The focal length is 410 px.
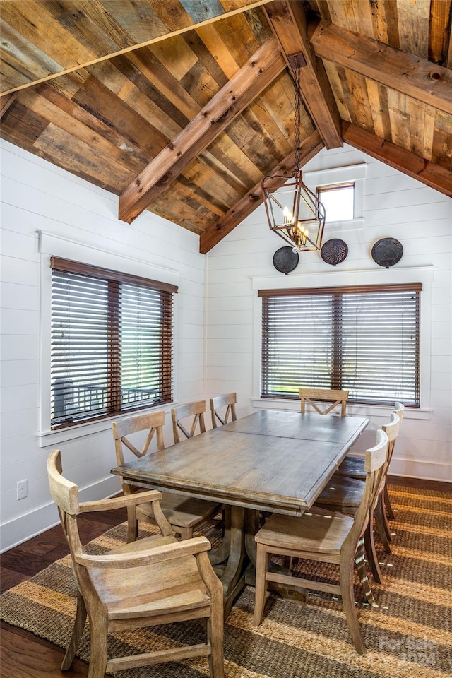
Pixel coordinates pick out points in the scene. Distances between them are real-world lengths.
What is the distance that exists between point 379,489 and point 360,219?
3.24 meters

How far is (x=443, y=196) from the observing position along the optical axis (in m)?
4.25

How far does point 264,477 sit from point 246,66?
311 centimetres

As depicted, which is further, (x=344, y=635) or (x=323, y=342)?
(x=323, y=342)

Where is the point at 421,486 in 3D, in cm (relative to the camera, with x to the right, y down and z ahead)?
(195, 148, 408)

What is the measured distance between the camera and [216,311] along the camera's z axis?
5.41 meters

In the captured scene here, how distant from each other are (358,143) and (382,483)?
3.62m

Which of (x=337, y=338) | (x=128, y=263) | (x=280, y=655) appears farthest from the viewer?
(x=337, y=338)

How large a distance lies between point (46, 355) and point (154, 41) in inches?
85.7

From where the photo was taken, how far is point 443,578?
2477 millimetres

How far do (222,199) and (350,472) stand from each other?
11.2 feet

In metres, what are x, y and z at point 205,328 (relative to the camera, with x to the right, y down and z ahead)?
(-0.27, -0.14, 5.48)

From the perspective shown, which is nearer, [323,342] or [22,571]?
[22,571]

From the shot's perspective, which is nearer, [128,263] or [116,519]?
[116,519]

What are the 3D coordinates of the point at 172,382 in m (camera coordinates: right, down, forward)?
(-0.63, 0.51, 4.80)

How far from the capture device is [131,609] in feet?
4.77

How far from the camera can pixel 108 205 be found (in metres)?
3.75

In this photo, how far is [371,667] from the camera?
178 centimetres

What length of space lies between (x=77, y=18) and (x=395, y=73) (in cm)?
208

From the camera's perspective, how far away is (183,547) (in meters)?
1.46

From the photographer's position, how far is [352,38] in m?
2.94

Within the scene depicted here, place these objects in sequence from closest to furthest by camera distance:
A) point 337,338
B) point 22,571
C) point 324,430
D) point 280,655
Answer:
1. point 280,655
2. point 22,571
3. point 324,430
4. point 337,338

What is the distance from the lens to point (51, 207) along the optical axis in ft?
10.4
